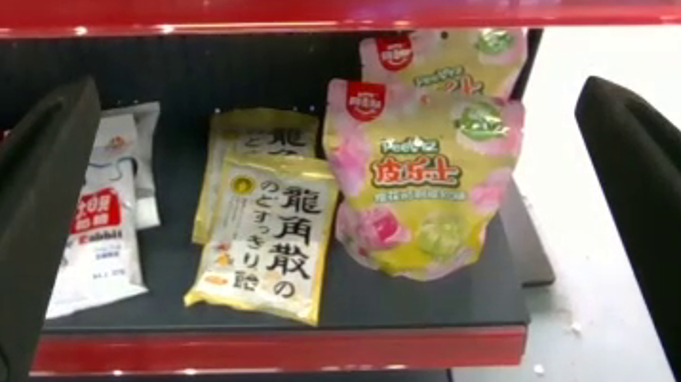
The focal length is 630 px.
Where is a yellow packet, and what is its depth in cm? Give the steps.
Pixel: (265, 249)
Opposite edges: (214, 226), (327, 244)
Span in pixels = sqrt((327 - 214)^2 + (244 - 226)^2) = 114 px
Real span ≈ 11.9 cm
Depth = focal length * real span / span in pixels = 630 * 11.9 / 114 = 65.8 cm
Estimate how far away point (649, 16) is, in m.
0.31
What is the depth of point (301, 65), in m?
0.76
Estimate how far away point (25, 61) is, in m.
0.76
